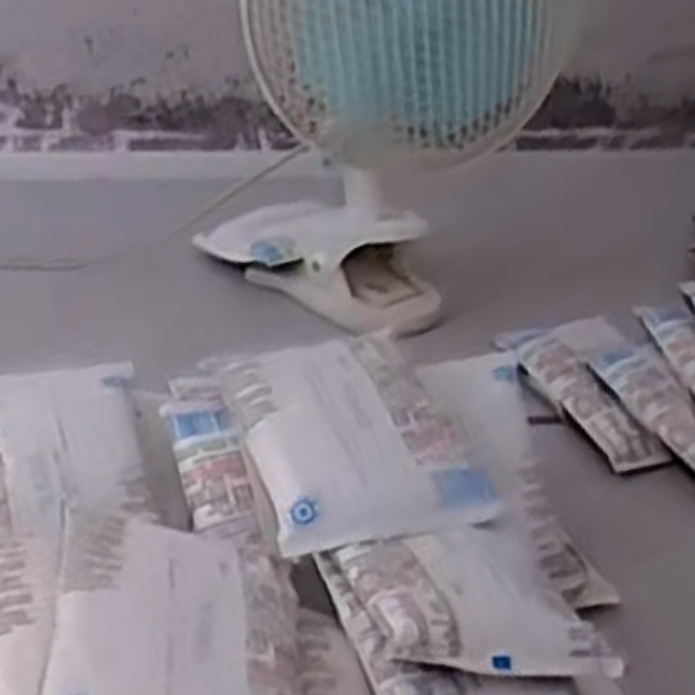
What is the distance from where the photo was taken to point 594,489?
2.491 feet

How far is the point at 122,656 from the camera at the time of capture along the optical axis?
0.421 meters

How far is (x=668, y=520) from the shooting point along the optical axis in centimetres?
73.2

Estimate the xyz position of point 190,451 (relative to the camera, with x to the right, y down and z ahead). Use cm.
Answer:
(-7.1, 4.7, 55.6)

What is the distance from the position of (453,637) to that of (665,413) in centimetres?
32.7

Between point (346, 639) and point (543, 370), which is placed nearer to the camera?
point (346, 639)

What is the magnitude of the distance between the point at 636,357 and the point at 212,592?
0.379 m

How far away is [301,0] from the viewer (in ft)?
2.380

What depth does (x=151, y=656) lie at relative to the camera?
42.4 cm

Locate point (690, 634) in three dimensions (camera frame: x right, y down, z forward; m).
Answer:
(0.204, 0.171, 0.736)

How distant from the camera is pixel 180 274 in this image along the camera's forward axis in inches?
36.94

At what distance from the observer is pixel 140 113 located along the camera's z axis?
126.2 cm

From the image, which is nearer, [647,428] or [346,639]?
[346,639]

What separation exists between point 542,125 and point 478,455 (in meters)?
0.888

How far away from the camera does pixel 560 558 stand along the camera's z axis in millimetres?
582

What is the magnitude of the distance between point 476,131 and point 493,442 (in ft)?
0.936

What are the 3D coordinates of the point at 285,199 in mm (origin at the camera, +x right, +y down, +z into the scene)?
(-46, -107, 899)

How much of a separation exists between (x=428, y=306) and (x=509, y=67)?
16.7 centimetres

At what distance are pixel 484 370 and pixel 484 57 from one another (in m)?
0.248

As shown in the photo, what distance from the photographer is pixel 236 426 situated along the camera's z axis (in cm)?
55.5
